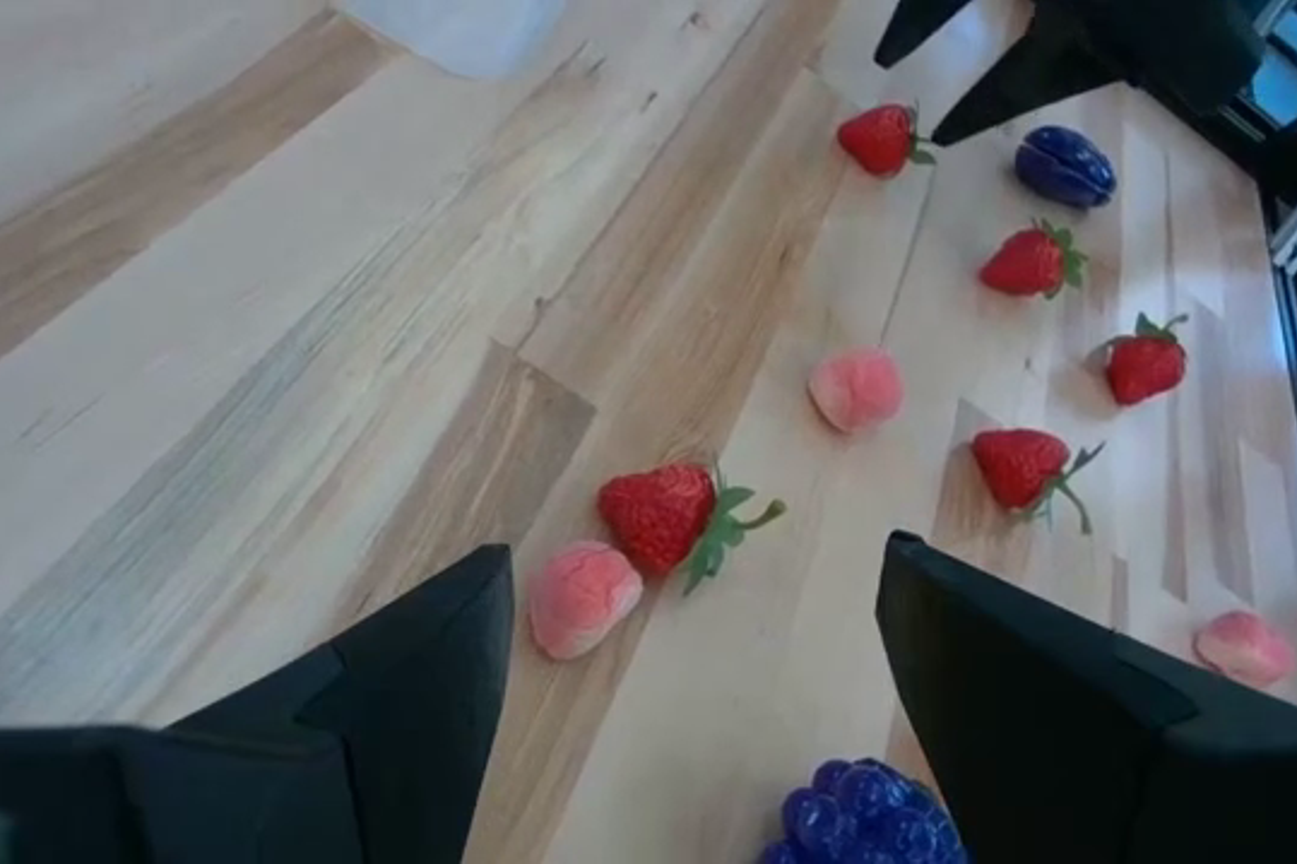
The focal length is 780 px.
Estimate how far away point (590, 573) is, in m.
0.202
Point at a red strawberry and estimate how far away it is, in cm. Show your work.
Position in the image: (1149, 359)
Opposite edges: (1145, 399), (1148, 319)
Apparent size = sqrt((1148 - 1145)^2 + (399 - 319)^2) = 80 px
Real size: about 3.9 cm
Distance = focal length * real size / apparent size = 780 * 3.9 / 80 = 38.0 cm
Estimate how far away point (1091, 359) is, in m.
0.395
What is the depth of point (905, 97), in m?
0.436
